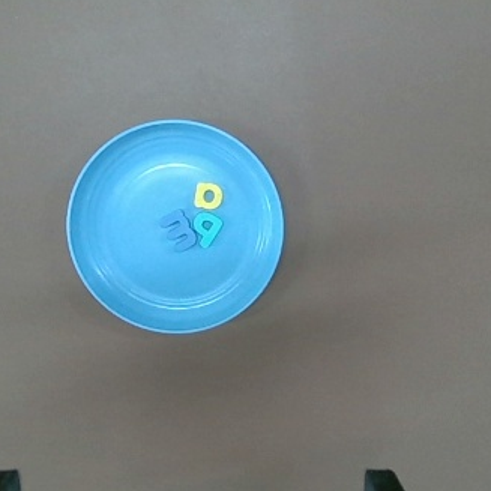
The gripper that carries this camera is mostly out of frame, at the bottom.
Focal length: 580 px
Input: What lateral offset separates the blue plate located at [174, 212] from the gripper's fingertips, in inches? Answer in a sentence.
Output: Measured sideways from the fingers, the position of the blue plate located at [174, 212] is 1.7 inches to the left.
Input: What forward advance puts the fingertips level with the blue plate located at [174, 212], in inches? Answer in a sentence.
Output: The along-axis distance from the fingertips to the blue plate located at [174, 212] works out to 15.2 inches.
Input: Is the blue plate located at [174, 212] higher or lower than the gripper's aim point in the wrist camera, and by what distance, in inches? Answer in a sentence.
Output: In the gripper frame, the vertical correction needed to align with the blue plate located at [174, 212] is 3.0 inches up.
